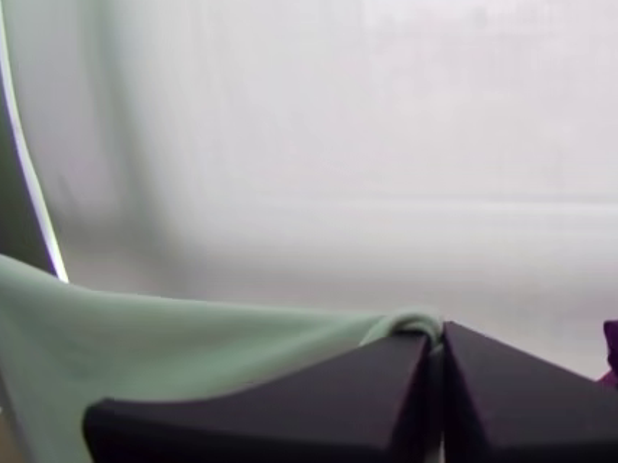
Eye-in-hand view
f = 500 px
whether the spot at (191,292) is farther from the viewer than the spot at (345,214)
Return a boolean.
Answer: true
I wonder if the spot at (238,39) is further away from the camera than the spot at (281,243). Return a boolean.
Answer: false
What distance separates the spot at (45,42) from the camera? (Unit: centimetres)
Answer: 88.5
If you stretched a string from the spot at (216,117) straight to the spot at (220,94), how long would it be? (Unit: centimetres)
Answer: 3.6
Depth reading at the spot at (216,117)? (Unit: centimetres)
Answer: 70.3
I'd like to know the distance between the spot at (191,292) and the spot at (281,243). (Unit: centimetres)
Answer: 27.6
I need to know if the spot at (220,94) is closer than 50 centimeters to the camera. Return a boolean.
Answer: false
